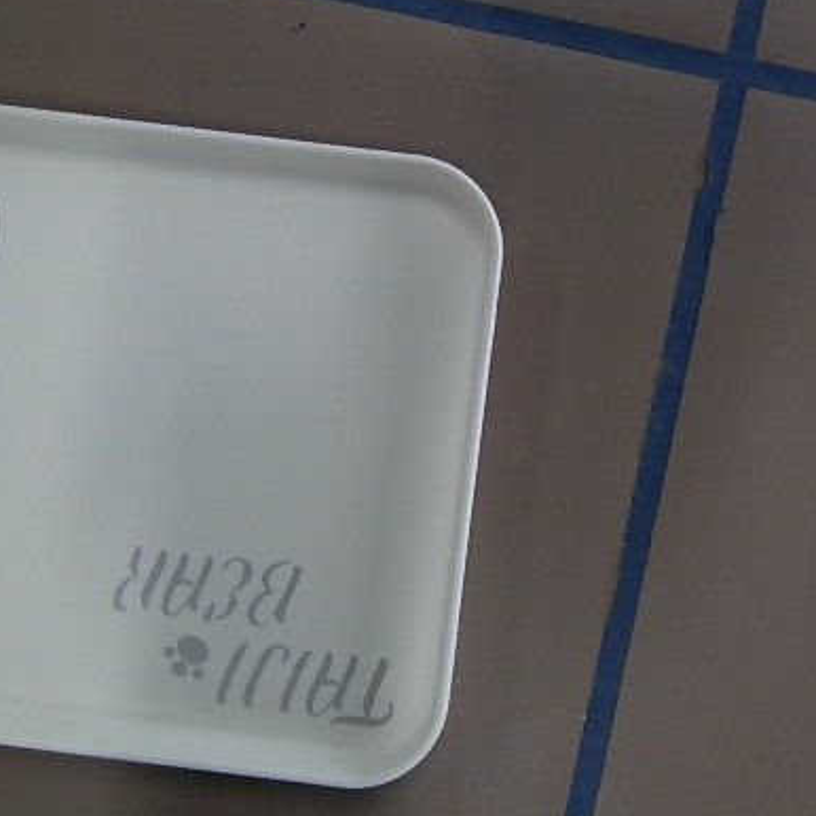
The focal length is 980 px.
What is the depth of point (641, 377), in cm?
35.5
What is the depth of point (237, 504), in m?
0.354
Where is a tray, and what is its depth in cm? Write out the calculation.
Location: (153, 373)
Endpoints: (92, 754), (167, 126)
Span in the image = sqrt((167 - 92)^2 + (754 - 126)^2) = 632 px
Physical span: about 22.6 cm
Depth = focal length * physical span / span in the image = 980 * 22.6 / 632 = 35.0 cm
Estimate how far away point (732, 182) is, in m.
0.356
